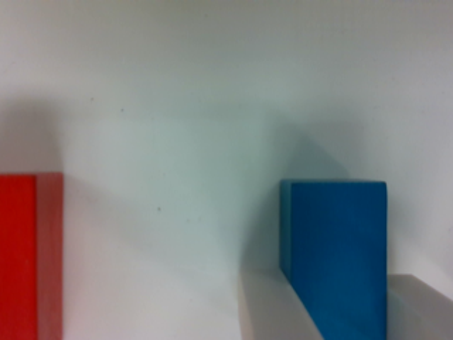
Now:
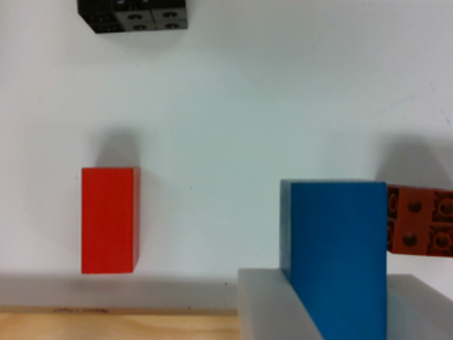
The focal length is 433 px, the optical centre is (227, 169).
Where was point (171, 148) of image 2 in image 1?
[121, 137]
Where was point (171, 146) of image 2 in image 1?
[121, 134]
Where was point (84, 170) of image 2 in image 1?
out of view
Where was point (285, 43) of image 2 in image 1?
out of view
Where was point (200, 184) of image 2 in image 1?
[172, 202]
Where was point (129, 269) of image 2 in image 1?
out of view
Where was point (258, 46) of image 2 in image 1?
out of view
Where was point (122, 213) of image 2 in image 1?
[14, 263]
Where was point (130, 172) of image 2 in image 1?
[31, 181]
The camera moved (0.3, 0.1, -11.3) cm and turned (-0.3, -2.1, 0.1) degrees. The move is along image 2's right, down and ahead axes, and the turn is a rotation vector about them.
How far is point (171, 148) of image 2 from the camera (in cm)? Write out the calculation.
Same point in image 1: (121, 137)
Lens distortion: small
With the camera's turn undone = (121, 137) rotated by (0.3, 2.1, -0.1) degrees = (138, 135)
Shift in x = 138 - 171 = -33 px
Pixels from centre = 138 - 227 = -89 px
Depth = (focal length * move right - pixels from centre * move ahead) / shift = (433 * 0.3 - (-89) * (-11.3)) / (-33) = (129.9 - 1005.7) / (-33) = -875.8 / (-33) = 26.5 cm
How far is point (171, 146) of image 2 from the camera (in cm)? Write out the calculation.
Same point in image 1: (121, 134)
Lens distortion: small
With the camera's turn undone = (121, 134) rotated by (0.3, 2.1, -0.1) degrees = (138, 132)
Shift in x = 138 - 171 = -33 px
Pixels from centre = 138 - 227 = -89 px
Depth = (focal length * move right - pixels from centre * move ahead) / shift = (433 * 0.3 - (-89) * (-11.3)) / (-33) = (129.9 - 1005.7) / (-33) = -875.8 / (-33) = 26.5 cm
